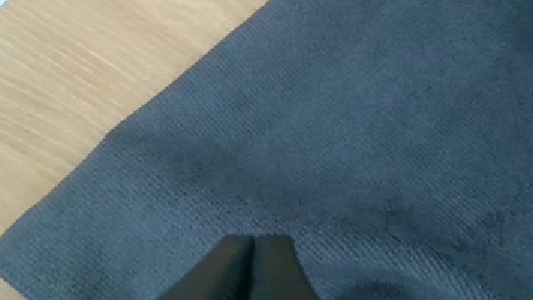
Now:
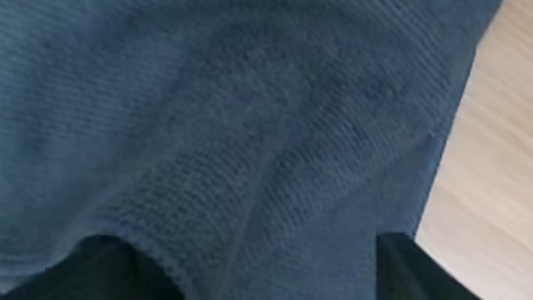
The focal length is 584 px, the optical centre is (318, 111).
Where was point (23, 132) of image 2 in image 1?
hidden
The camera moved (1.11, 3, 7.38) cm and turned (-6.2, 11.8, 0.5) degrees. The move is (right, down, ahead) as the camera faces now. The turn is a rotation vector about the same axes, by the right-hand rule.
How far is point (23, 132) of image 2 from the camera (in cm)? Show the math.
Same point in image 1: hidden, so can't triangulate
Estimated depth ~ 13.2 cm
